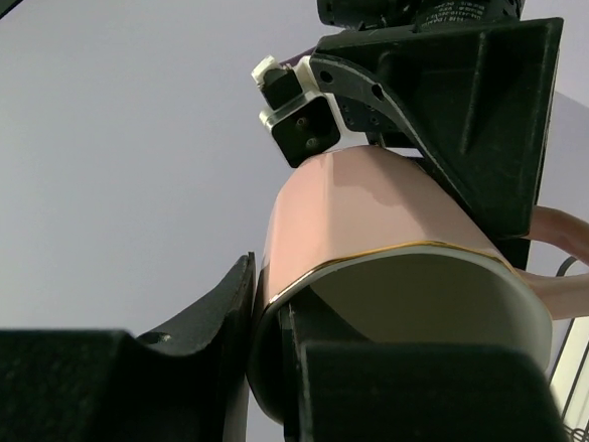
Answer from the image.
> Compute the depth of the surface at 72,171 in camera coordinates. Roughly is fine. Write numbers in words.
Sixty-four centimetres
> distance camera the surface at 377,7
Roughly is fine. Write numbers in words.
Twenty-four centimetres
> How far does the camera sit from the surface at 354,47? Roughly is fine. Write numbers in words.
Eighteen centimetres
> Distance between the surface at 377,7 and the surface at 354,47 please
Roughly is fine. Write numbers in words.
Eight centimetres
> Verify: the surface at 208,315 has smaller depth from the camera than the surface at 36,298.
Yes
> Compute the depth of the surface at 552,176 in camera coordinates. Roughly is fine. Write numbers in words.
Seventy-five centimetres
